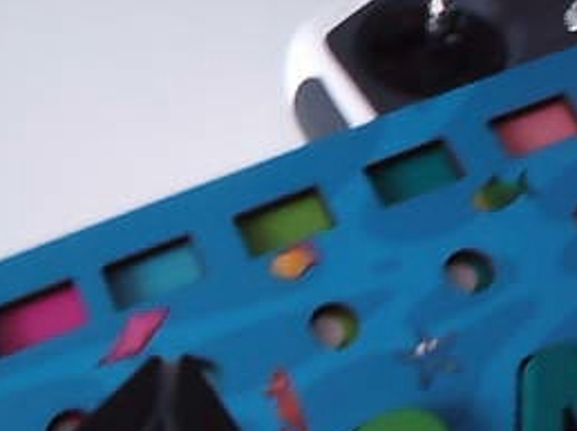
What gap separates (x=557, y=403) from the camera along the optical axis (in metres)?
0.233

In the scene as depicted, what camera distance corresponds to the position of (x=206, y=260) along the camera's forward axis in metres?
0.268

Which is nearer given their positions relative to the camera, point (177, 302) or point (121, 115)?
point (177, 302)

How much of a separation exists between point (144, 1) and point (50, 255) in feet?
0.762

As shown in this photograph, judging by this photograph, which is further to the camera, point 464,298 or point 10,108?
point 10,108

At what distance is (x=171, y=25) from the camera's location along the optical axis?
0.453 meters

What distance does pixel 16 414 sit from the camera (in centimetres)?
24.5

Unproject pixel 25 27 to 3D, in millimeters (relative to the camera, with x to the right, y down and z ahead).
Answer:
(-122, -87, 465)

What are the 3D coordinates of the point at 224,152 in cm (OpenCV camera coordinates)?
(-2.4, -2.4, 38.3)

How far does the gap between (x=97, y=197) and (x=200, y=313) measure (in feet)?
0.417

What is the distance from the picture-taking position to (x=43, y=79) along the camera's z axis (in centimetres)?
43.3

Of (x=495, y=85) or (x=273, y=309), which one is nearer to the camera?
(x=273, y=309)

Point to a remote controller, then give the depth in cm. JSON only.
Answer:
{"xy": [506, 7], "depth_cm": 32.5}

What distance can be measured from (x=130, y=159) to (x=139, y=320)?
0.140 m

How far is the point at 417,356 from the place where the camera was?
0.813 ft

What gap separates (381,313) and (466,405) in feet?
0.102

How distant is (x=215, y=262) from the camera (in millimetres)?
267

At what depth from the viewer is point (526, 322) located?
25.0 centimetres
